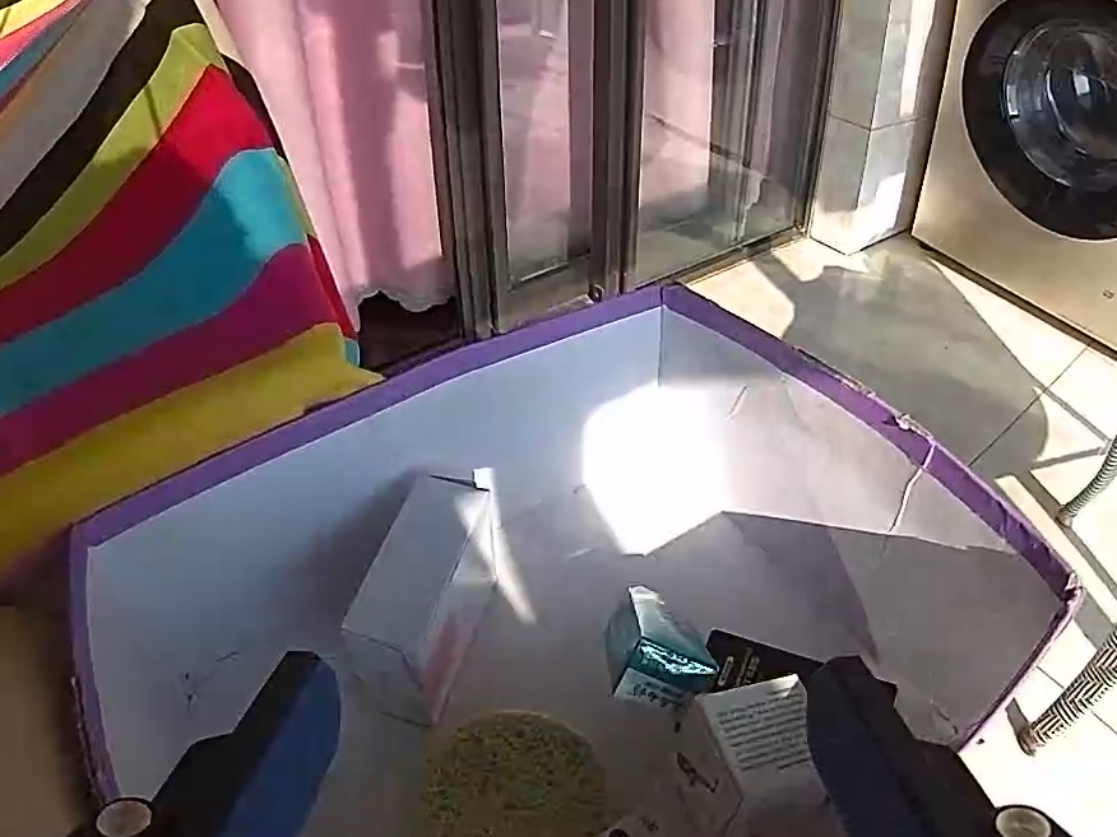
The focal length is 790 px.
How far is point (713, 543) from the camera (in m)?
0.400
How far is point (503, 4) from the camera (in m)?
0.970
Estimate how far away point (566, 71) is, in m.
1.124
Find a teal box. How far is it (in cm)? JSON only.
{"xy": [654, 655], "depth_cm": 30.7}
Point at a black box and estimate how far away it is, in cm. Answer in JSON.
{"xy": [755, 655], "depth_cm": 30.7}
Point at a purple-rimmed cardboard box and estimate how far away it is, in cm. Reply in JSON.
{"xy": [941, 463], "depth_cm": 28.9}
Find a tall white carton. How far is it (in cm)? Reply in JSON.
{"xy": [420, 610], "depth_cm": 29.4}
